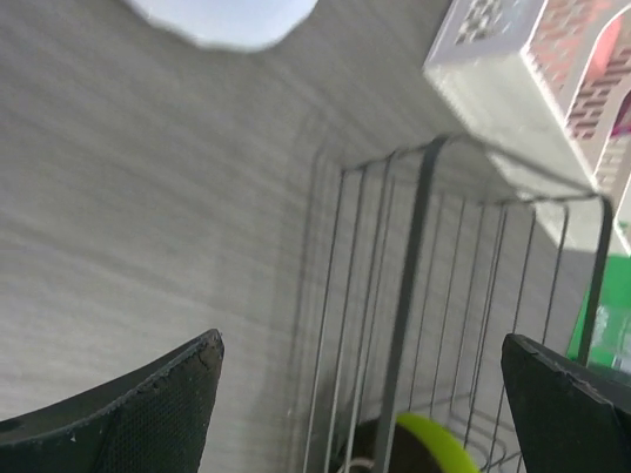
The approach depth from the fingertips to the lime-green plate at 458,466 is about 0.021 m.
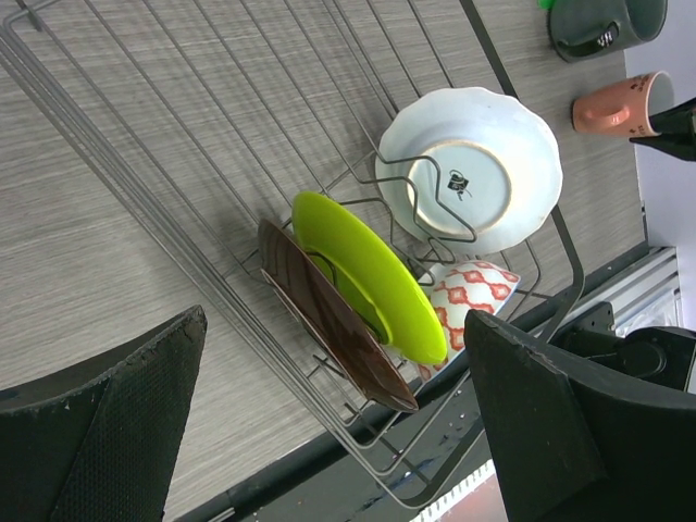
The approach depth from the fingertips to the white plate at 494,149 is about 0.177 m.
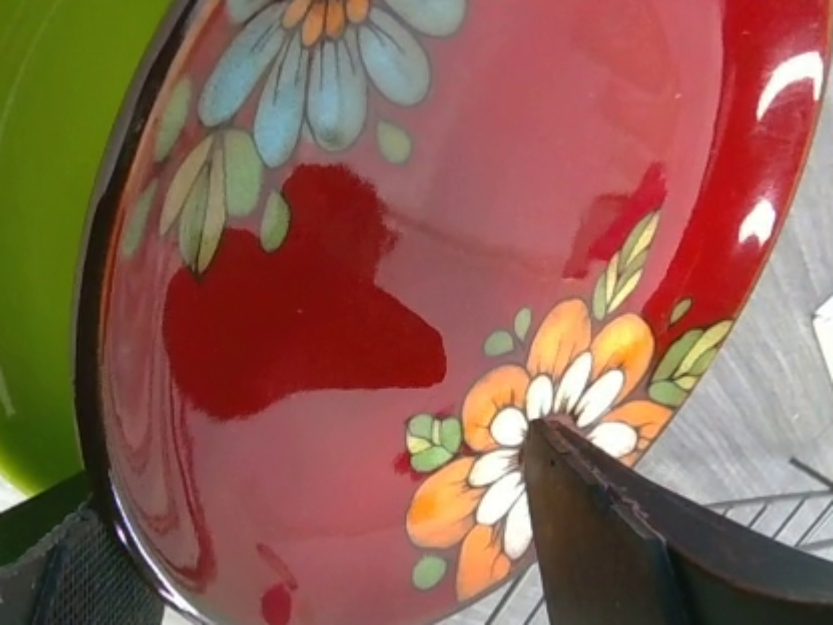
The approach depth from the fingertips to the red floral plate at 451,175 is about 0.028 m.
